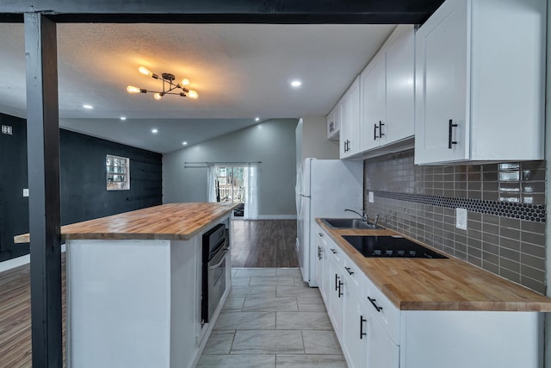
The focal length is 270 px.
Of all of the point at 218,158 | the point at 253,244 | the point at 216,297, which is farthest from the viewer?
the point at 218,158

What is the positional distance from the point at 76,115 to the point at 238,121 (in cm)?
428

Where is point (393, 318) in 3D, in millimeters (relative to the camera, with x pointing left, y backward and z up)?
(-479, -1078, -543)

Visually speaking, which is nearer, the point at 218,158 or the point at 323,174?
the point at 323,174

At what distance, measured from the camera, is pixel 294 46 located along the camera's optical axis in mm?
1867

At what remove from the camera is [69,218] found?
5.04 metres

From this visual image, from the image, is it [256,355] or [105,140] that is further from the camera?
[105,140]

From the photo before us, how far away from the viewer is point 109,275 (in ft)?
4.73

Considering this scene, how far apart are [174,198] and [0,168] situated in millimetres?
5969

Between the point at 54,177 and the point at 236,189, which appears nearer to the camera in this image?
the point at 54,177

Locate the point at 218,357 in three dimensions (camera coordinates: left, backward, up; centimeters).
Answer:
(43, -202, -131)

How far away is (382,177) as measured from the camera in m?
2.60

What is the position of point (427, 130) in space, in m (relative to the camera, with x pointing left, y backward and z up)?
(-0.73, -1.28, 0.26)

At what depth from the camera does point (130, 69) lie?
7.52 ft

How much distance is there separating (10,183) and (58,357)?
391 centimetres

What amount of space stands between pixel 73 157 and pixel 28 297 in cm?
302

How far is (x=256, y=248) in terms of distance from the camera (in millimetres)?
5184

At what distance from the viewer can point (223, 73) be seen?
2371mm

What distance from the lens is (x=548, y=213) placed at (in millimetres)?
1021

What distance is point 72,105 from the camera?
3359 mm

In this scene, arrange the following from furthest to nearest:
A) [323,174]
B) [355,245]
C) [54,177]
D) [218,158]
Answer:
[218,158] → [323,174] → [355,245] → [54,177]

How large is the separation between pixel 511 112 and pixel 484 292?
2.36 ft

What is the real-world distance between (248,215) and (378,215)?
6.90 m
